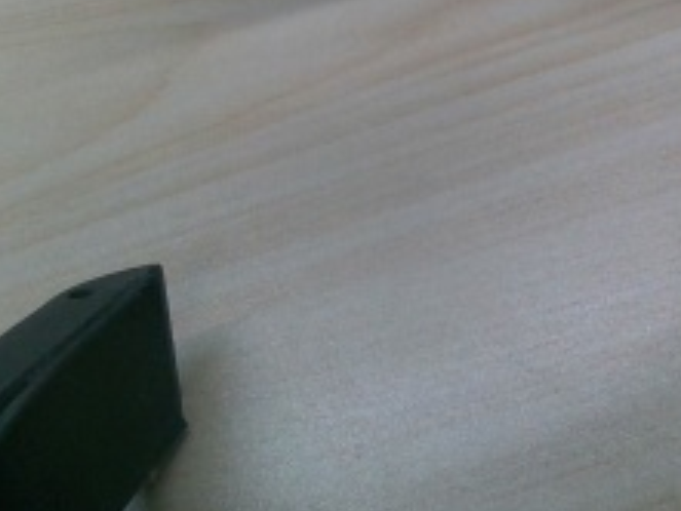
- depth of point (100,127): 125 mm
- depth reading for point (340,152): 117 mm
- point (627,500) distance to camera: 86 mm
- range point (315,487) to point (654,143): 80 mm
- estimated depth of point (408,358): 99 mm
